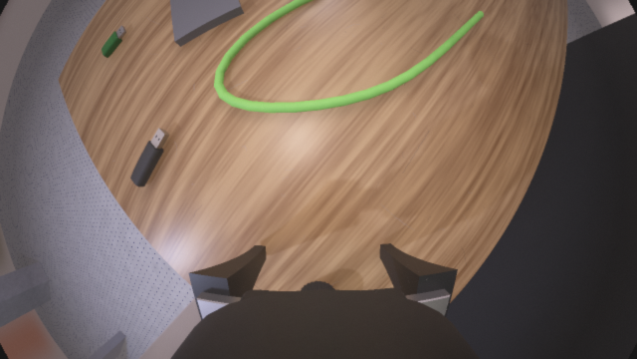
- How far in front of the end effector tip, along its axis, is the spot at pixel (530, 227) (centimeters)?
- 13.2 centimeters
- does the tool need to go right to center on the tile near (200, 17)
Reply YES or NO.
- NO
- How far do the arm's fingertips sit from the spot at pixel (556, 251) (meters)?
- 0.370 meters
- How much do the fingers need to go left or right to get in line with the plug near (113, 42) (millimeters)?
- 197 millimeters to the left
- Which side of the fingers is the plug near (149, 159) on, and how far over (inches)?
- 4.6 inches to the left
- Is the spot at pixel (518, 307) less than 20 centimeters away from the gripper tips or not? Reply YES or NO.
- NO
